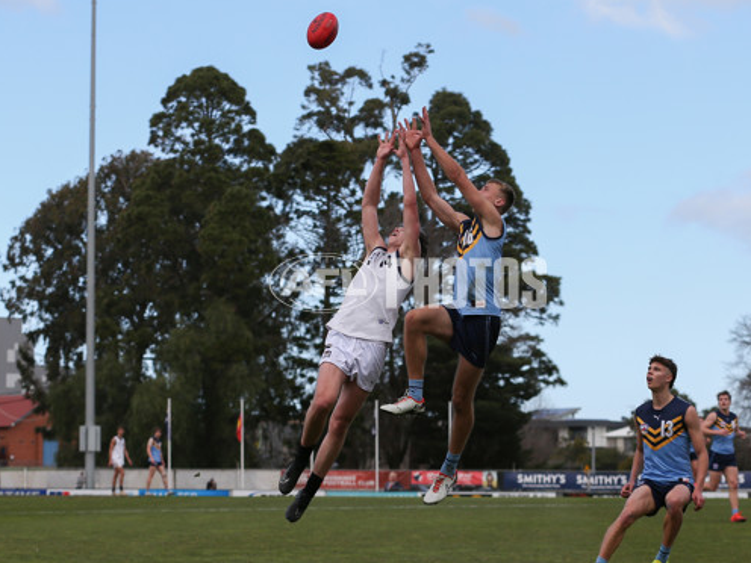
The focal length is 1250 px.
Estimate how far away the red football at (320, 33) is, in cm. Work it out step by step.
Opposite edges: (322, 12), (322, 49)
Actual size ≈ 29.6 cm
Apparent size = 49 − 12 = 37 px
Depth = focal length × actual size / apparent size = 1250 × 29.6 / 37 = 1000.0 cm
